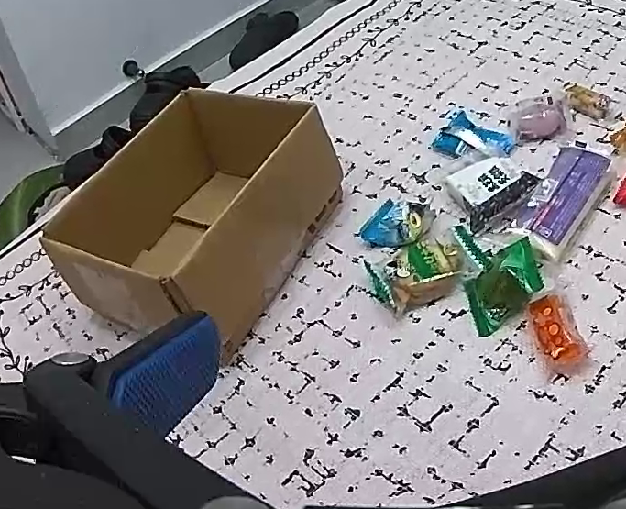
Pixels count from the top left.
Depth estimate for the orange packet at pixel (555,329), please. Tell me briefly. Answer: 41.1 cm or so.
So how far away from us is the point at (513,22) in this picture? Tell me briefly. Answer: Close to 72.6 cm.
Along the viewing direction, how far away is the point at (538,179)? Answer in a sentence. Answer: Its depth is about 52.4 cm.
